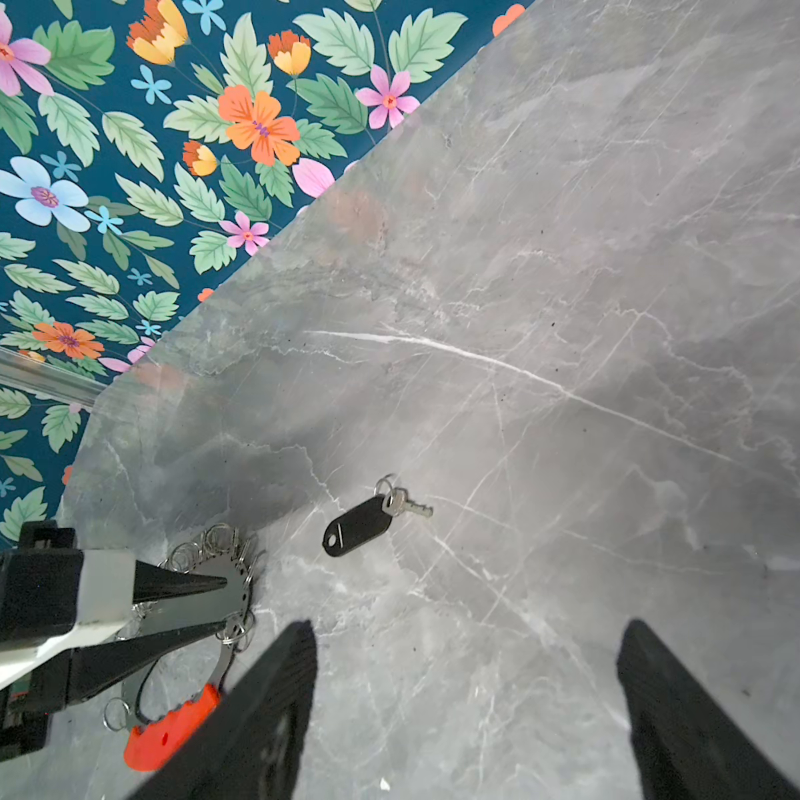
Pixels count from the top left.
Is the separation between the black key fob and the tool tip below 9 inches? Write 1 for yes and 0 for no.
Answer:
1
